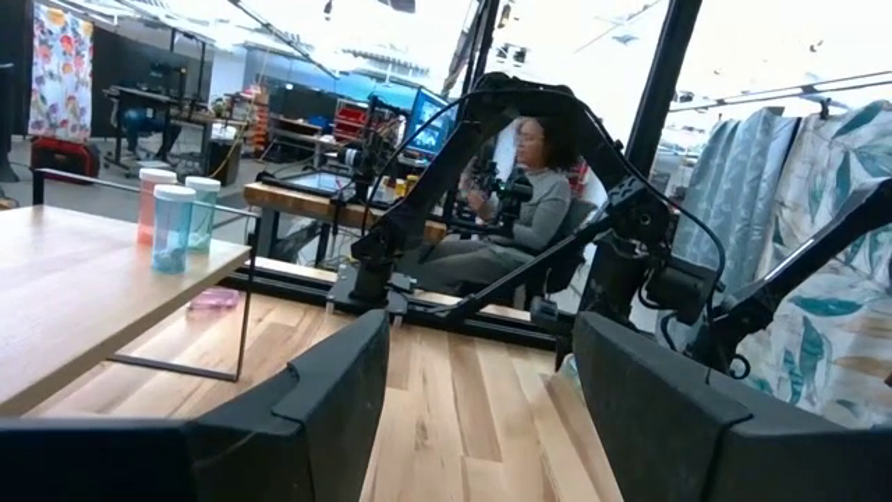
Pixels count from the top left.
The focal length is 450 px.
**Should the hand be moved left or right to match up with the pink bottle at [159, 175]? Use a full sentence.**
Relative to the end effector, the pink bottle at [159, 175] falls on the left.

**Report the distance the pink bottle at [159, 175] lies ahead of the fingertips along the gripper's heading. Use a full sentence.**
In the pointing direction, the distance still to close between the jaws and the pink bottle at [159, 175] is 11.0 inches.

